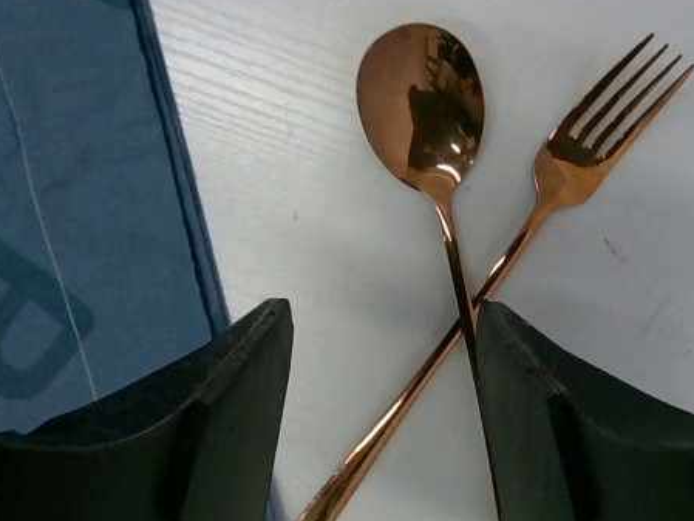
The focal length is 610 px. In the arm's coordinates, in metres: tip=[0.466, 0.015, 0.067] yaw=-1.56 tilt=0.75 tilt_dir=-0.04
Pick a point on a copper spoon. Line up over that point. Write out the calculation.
Copper spoon: at (421, 104)
Going straight down, the gripper lands at: (377, 269)
Offset right in the picture ≈ 0.013 m
Offset up in the picture ≈ 0.053 m
Picture right, in the arm's axes = (cos(yaw), sin(yaw)) = (cos(-1.56), sin(-1.56)) = (0.011, -1.000)
Picture up, in the arm's axes = (-sin(yaw), cos(yaw)) = (1.000, 0.011)
Move = offset right × picture right + offset up × picture up = 0.013 × (0.011, -1.000) + 0.053 × (1.000, 0.011) = (0.053, -0.012) m
New position = tip + move = (0.466, 0.015) + (0.053, -0.012) = (0.519, 0.003) m
Length of the move = √(0.053² + (-0.012)²) = 0.054 m
Lined up to begin with (within 0.02 m)? 0.054 ≥ 0.02, so no
